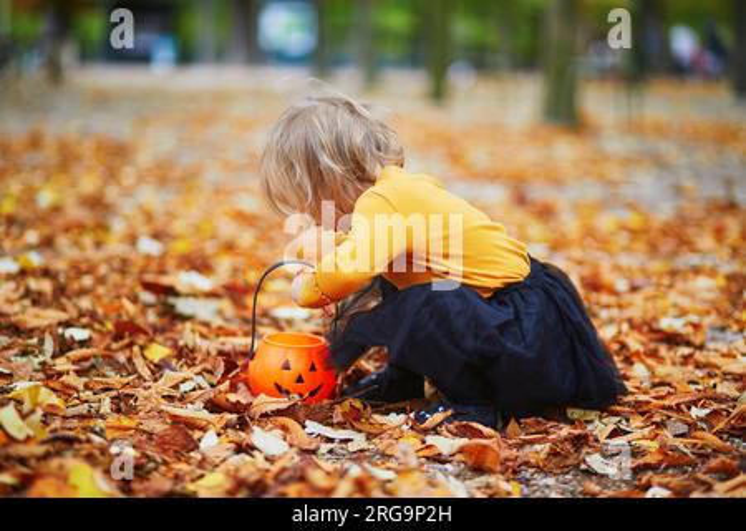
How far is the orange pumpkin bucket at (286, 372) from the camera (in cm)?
286.1
